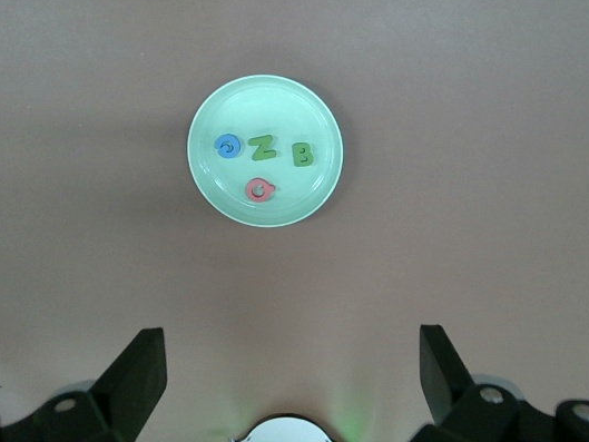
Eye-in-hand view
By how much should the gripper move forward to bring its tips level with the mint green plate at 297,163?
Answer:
41.2 cm ahead.
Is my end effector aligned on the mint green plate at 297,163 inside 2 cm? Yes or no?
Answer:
No.
